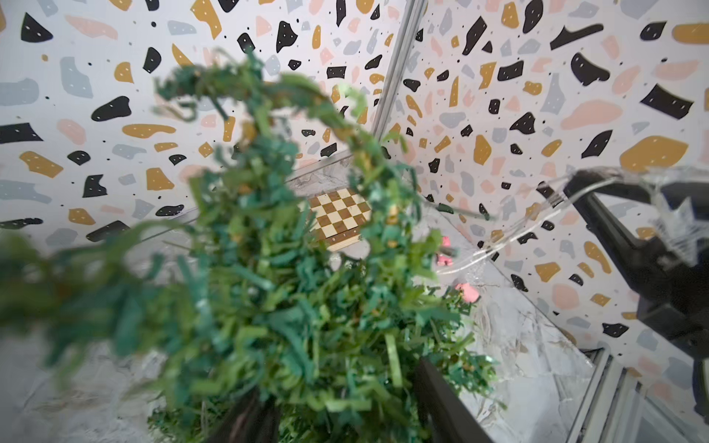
Q: Distance of the spot at pixel [464, 173] from the lens? No need to be exact.
A: 24 inches
Q: Give me the range from the camera to the spot at pixel [527, 66]. No need to be exact.
A: 17 inches
Q: between the spot at pixel [448, 160] and the spot at pixel [240, 17] which is further from camera
A: the spot at pixel [448, 160]
Q: depth check: the spot at pixel [136, 428] vs the spot at pixel [504, 37], which is farther
A: the spot at pixel [504, 37]
